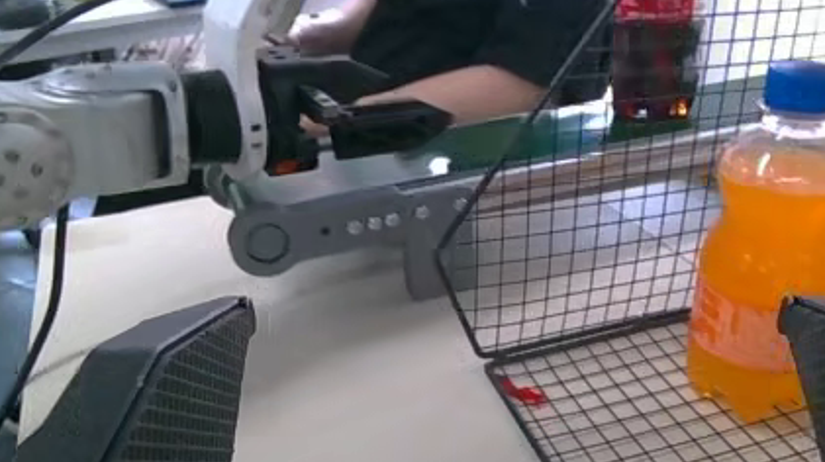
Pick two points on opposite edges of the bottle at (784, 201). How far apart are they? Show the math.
Actual span ≈ 15.9 cm
Endpoints: (744, 419), (810, 63)
Span in the image = √((810 - 744)² + (419 - 63)²) = 362 px
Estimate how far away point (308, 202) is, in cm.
41.0
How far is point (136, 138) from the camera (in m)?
0.361
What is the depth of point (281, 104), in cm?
40.9
